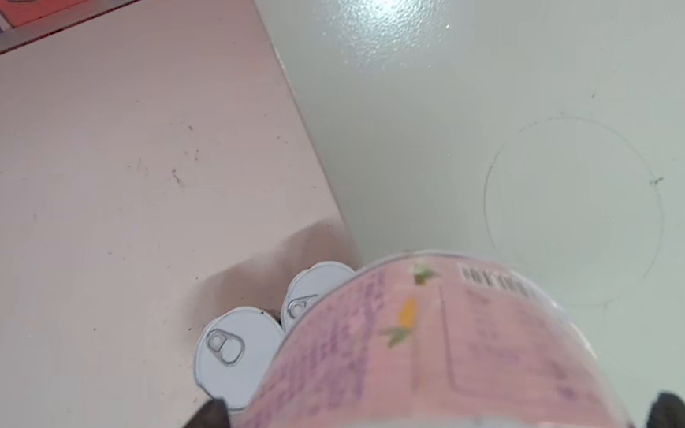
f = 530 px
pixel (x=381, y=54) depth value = 19 cm
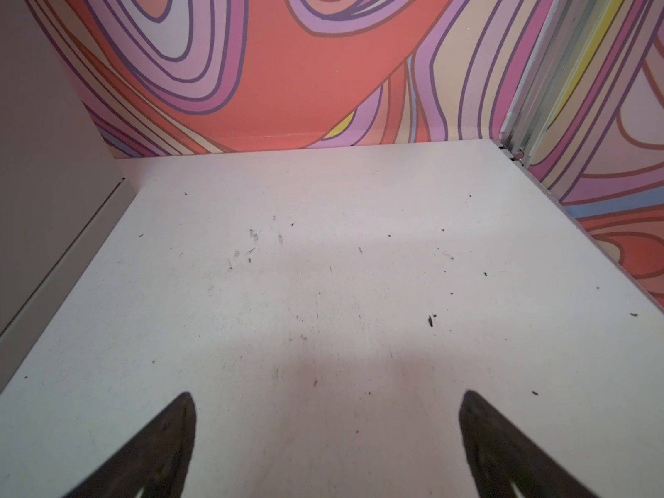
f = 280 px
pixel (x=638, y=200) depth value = 28 cm
